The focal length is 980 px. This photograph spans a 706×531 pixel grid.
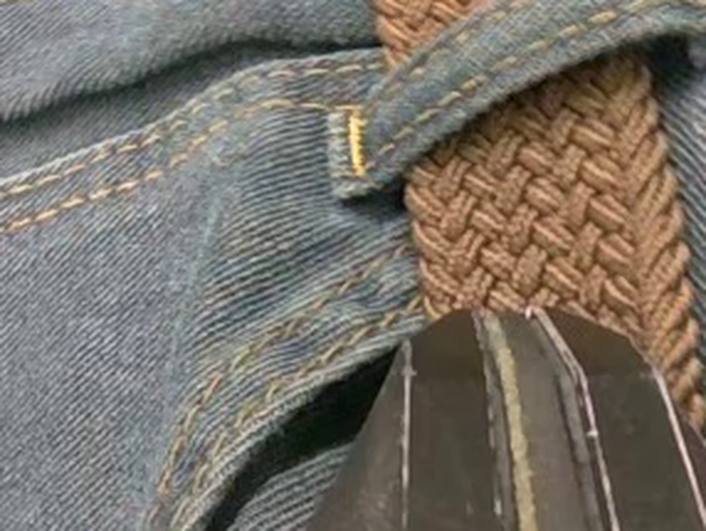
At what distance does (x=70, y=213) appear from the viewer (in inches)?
5.28

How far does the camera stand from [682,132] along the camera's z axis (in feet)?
0.330

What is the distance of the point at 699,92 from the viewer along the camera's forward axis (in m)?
0.100

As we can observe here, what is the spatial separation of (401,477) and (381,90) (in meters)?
0.056

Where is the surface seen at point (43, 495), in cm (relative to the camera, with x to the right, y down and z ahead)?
(-3.7, 2.8, 12.1)

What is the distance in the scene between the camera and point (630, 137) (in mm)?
101

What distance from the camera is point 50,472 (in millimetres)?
121

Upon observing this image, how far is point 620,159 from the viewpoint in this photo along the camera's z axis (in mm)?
100

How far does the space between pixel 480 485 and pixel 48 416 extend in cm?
7.5

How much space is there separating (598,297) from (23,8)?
0.096 meters

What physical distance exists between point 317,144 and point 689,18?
4.4 centimetres

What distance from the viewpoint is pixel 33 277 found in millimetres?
133

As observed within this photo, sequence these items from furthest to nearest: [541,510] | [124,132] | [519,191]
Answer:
[124,132], [519,191], [541,510]

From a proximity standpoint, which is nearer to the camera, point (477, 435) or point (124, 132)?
point (477, 435)

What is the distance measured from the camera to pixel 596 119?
0.338 feet

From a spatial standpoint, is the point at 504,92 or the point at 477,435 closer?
the point at 477,435

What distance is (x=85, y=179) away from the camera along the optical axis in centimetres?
13.5

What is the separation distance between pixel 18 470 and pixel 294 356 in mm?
43

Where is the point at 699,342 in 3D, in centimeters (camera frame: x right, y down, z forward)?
(3.4, 0.8, 9.3)

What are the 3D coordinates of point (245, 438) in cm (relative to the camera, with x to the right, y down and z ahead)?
(-1.1, 1.8, 10.3)

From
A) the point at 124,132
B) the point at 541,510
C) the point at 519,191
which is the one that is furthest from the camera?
the point at 124,132
